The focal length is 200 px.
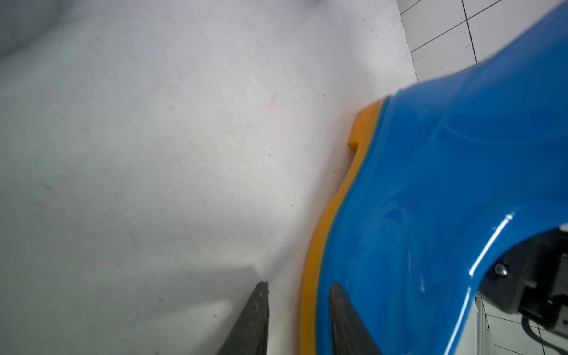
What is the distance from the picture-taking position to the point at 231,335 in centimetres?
6.5

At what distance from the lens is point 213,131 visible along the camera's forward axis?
8.8 cm

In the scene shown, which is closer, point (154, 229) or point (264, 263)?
point (154, 229)

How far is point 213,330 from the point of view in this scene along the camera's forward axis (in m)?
0.08

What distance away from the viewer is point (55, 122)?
2.22 inches

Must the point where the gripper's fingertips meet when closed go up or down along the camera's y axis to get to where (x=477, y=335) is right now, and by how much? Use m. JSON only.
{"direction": "down", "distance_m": 0.258}

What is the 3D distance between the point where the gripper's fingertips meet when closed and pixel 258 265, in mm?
18

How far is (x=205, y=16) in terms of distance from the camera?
3.64 inches

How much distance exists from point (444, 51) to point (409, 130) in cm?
45.0

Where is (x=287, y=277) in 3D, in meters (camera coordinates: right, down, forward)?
(0.000, 0.050, 0.106)

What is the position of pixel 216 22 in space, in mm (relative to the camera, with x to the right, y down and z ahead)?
(-35, -70, 96)

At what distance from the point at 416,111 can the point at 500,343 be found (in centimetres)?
70.8

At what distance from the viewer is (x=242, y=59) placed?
0.338 feet

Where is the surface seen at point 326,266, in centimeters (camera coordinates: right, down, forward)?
(2.0, 4.6, 10.8)

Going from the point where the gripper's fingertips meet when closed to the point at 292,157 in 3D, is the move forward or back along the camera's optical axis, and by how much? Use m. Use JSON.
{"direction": "forward", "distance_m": 0.024}

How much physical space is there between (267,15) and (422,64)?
1.572 feet

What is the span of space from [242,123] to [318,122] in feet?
0.20

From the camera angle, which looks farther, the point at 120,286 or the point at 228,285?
the point at 228,285

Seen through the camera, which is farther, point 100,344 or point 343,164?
point 343,164

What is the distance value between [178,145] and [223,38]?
0.185 ft

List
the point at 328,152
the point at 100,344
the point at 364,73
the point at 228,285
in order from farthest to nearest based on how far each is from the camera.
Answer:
the point at 364,73
the point at 328,152
the point at 228,285
the point at 100,344

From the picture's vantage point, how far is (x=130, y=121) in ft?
0.22

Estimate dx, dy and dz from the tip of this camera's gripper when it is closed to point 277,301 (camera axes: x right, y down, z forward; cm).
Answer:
(-0.6, 0.8, 0.5)

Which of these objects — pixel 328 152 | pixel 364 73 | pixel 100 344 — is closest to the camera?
pixel 100 344

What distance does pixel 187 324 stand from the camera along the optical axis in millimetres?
72

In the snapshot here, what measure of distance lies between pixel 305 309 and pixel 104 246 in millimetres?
90

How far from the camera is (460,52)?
0.41 m
